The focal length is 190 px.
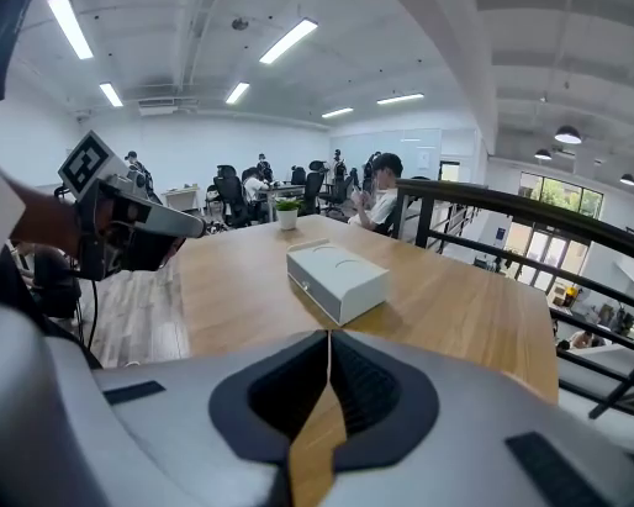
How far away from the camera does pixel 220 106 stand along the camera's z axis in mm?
4060

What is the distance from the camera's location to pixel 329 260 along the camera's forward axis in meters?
0.474

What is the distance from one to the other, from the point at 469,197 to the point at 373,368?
0.859m

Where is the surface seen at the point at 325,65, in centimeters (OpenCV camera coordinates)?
(13.2, -431.4, 309.2)

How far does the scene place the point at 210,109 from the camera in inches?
155.35

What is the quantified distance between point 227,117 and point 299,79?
2305mm

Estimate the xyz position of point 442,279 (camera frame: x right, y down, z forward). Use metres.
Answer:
(0.383, 0.086, 0.505)

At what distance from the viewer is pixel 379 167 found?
128.4 centimetres

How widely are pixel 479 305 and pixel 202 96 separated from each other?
20.831 feet

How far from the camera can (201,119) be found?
3.967 metres

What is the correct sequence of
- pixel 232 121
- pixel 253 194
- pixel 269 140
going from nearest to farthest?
pixel 253 194 < pixel 232 121 < pixel 269 140

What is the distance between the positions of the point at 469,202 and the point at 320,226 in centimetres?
72.6

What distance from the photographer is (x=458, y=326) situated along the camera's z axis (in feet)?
1.115

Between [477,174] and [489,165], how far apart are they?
0.922m

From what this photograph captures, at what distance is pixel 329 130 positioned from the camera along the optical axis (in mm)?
5938

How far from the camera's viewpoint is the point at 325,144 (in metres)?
6.102

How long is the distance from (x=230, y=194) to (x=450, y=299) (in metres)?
2.526

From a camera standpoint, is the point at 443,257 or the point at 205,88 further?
the point at 205,88

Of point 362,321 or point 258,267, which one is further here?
point 258,267

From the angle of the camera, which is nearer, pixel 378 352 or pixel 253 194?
pixel 378 352

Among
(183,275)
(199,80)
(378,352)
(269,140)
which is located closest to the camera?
(378,352)

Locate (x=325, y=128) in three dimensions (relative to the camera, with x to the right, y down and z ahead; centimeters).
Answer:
(25.5, -450.8, 588.3)

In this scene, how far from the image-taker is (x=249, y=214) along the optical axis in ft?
8.311
